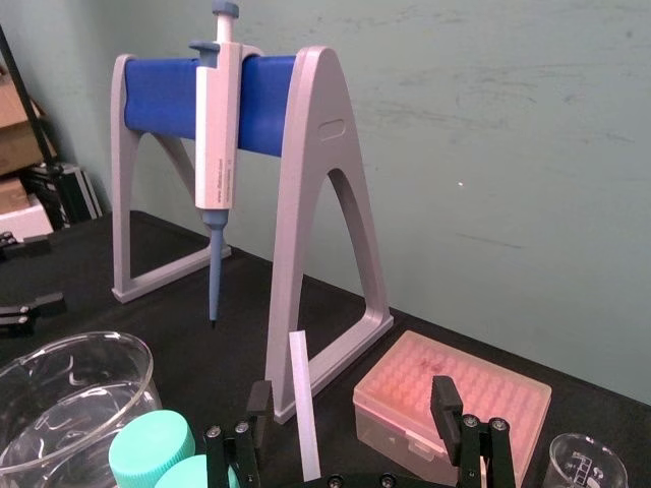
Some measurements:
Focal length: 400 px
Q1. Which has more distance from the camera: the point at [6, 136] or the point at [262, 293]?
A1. The point at [6, 136], it's more distant.

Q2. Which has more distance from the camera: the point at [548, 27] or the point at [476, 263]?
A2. The point at [476, 263], it's more distant.

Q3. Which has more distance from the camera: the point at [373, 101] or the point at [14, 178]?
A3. The point at [14, 178], it's more distant.

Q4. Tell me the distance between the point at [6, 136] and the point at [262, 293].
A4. Close to 147.7 cm.

